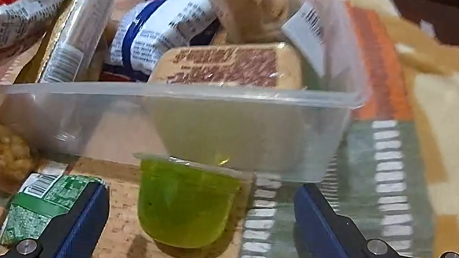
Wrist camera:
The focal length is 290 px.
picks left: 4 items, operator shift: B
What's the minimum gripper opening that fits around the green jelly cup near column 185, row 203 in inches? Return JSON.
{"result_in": 1.7}
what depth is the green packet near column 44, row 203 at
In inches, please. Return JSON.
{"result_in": 5.5}
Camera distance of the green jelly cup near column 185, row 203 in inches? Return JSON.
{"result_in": 4.7}
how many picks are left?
4 items
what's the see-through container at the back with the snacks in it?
It's a clear plastic box or tub.
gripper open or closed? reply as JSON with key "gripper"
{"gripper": "open"}
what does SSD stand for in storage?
Solid-state drive
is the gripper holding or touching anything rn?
No, nothing
